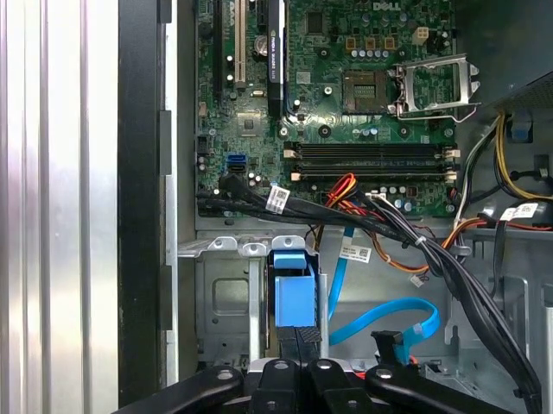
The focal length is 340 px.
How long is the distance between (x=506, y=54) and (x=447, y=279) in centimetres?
18.2

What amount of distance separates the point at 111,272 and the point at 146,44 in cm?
24.2

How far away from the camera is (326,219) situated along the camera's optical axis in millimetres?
254

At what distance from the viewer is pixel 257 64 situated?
1.050ft

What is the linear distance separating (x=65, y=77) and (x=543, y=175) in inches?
18.84

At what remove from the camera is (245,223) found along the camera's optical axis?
33.0cm

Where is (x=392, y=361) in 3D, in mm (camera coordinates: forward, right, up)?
(146, 51, -65)

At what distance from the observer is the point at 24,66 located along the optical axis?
0.335 metres

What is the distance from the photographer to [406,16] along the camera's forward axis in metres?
0.321

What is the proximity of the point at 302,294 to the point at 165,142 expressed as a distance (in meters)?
0.104

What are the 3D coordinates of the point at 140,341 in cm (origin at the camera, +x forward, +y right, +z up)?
(16.1, -6.3, -6.2)

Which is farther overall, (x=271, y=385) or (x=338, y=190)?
(x=338, y=190)

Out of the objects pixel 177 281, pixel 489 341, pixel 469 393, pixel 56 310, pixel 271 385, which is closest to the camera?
pixel 271 385

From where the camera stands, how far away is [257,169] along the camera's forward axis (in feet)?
1.051

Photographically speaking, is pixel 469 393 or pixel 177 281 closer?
pixel 177 281

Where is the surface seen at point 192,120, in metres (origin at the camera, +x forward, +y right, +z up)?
(0.318, -0.076, 0.084)

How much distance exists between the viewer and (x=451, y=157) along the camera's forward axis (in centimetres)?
31.3

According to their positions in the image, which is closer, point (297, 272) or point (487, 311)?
point (297, 272)

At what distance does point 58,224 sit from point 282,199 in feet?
0.778

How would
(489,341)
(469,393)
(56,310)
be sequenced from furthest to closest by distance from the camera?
(56,310) → (469,393) → (489,341)

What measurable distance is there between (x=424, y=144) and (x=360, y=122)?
0.062 metres

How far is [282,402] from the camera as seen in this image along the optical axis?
0.088m

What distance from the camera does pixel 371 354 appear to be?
13.22 inches
